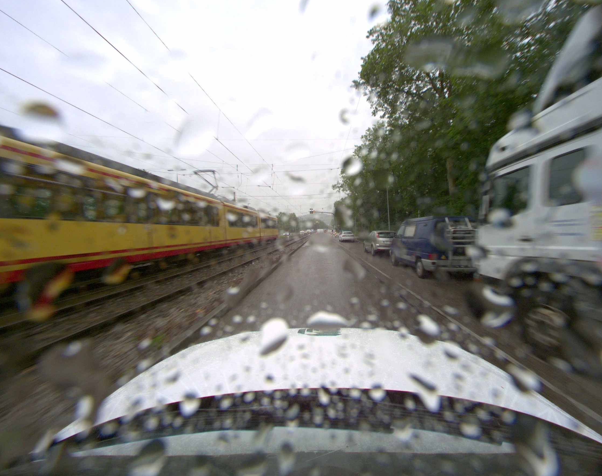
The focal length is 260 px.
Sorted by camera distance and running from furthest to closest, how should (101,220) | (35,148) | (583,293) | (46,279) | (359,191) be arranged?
(359,191) > (101,220) > (46,279) > (35,148) > (583,293)

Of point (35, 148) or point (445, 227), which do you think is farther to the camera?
point (445, 227)

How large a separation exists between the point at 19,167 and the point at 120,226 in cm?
268

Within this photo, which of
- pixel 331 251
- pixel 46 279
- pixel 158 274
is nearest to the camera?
pixel 46 279

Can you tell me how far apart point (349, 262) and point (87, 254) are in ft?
30.6

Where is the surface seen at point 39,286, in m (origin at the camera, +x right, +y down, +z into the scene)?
(-5.98, 1.10, 6.44)

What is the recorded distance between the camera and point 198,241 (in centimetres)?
1341

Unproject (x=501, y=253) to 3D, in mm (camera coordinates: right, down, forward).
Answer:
(2850, 211, 3563)

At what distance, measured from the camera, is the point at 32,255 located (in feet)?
19.4

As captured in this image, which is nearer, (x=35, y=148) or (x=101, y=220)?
(x=35, y=148)

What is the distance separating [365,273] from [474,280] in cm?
483

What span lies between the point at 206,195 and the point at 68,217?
8.63 m

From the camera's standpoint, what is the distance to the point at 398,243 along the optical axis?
33.5ft

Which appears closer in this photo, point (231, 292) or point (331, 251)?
point (231, 292)

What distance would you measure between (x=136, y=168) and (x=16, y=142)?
145 inches

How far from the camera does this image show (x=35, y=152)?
5982 mm

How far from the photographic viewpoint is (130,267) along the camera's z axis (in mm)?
9396

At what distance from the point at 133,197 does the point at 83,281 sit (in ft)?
9.44

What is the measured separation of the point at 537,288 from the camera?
303cm

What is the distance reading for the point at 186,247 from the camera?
12232mm

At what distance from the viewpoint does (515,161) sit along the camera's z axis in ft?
11.1

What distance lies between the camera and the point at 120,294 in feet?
22.5

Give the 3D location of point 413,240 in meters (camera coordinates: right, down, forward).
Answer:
(3.66, 0.06, 8.32)
